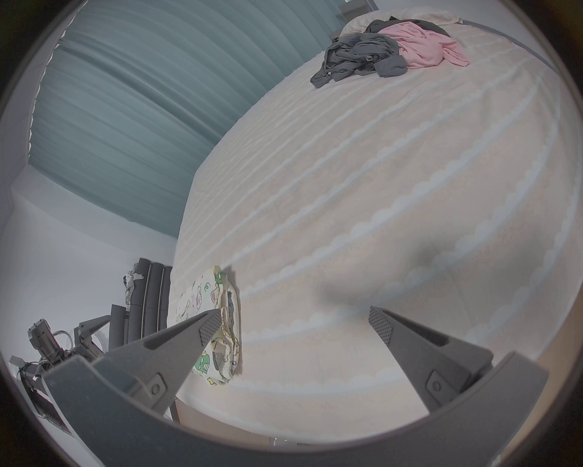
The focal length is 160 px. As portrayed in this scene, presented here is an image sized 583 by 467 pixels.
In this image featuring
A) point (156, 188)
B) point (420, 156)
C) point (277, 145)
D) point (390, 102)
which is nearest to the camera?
point (420, 156)

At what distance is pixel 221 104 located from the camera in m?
1.012

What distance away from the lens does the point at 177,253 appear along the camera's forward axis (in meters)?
0.640

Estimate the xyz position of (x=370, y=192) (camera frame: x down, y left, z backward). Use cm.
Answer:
(-5.3, -10.1, -18.4)

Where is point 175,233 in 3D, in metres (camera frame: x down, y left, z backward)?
(-0.019, 1.678, -1.967)

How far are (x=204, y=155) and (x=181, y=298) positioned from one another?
4.803ft

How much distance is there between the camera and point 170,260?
1.808m

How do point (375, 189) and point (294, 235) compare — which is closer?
point (375, 189)

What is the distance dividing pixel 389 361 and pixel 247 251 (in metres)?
0.273

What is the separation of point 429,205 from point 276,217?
228 millimetres

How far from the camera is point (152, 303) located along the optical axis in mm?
1341

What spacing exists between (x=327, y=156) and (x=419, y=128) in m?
0.156

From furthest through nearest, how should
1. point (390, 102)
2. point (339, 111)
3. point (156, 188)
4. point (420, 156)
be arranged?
point (156, 188)
point (339, 111)
point (390, 102)
point (420, 156)

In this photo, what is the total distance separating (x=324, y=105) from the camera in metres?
0.332

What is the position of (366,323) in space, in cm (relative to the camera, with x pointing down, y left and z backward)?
(8.8, -7.5, -13.4)

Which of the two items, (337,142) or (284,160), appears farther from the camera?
(284,160)

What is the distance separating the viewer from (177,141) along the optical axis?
3.731ft

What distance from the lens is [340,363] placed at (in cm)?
13.1

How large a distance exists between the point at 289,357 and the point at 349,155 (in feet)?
0.988

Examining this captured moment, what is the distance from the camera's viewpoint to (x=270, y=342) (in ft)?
0.630

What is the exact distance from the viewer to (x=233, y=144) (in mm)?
689

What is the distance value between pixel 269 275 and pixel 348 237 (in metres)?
0.133

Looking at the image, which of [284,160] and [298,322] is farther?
[284,160]
